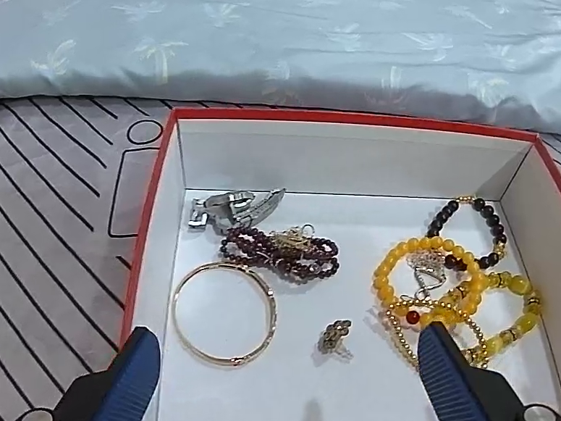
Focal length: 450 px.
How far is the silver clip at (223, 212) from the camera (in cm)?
26.9
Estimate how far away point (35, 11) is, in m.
0.354
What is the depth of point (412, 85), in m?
0.326
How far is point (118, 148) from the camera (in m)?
0.299
